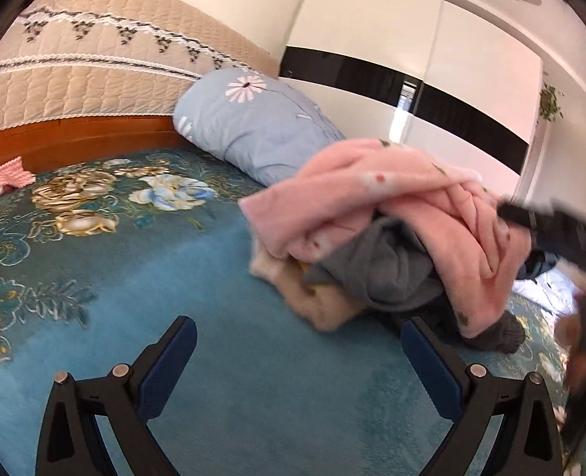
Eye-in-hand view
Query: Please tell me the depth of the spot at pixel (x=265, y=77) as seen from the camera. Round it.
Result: Around 0.70 m.
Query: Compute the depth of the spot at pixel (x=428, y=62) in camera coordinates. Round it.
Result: Around 1.20 m.
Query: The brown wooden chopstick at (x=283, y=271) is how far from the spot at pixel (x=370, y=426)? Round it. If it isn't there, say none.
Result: none
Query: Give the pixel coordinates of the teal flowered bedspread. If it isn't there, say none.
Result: (x=99, y=253)
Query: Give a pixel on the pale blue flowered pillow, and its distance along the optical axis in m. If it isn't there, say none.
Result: (x=251, y=122), 0.64 m
